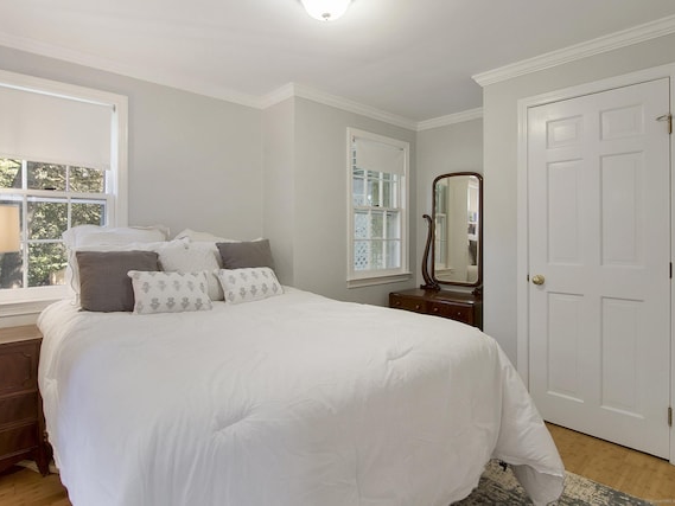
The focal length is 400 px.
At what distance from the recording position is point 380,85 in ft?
10.7

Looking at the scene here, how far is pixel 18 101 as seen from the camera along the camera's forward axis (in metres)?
2.40

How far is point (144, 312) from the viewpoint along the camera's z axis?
2072mm

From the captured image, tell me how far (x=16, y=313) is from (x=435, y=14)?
302 centimetres

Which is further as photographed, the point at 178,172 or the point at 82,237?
the point at 178,172

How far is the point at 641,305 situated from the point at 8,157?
388 cm

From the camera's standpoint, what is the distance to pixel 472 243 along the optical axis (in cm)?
388

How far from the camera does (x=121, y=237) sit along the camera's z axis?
8.34 feet

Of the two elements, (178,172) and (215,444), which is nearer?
(215,444)

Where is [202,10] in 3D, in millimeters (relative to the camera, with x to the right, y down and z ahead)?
(-727, -1305, 2121)

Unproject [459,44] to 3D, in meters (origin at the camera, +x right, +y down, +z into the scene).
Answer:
(0.77, -1.32, 2.53)

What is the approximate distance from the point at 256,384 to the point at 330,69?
8.14 feet

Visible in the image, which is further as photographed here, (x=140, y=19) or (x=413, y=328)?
(x=140, y=19)

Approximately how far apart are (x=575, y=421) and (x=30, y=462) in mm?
3293

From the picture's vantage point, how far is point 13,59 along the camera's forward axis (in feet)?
7.84

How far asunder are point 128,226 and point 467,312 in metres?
2.73

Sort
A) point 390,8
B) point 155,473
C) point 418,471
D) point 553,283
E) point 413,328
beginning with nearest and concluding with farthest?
point 155,473, point 418,471, point 413,328, point 390,8, point 553,283

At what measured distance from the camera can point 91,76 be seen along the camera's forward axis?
8.75 ft

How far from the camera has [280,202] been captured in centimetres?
340

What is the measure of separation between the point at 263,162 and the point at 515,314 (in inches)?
95.1

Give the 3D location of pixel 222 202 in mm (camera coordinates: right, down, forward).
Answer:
(-974, -430, 3341)

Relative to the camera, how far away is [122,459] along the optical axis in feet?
3.20

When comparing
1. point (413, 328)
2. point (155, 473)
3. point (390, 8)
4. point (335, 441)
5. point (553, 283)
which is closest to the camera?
point (155, 473)
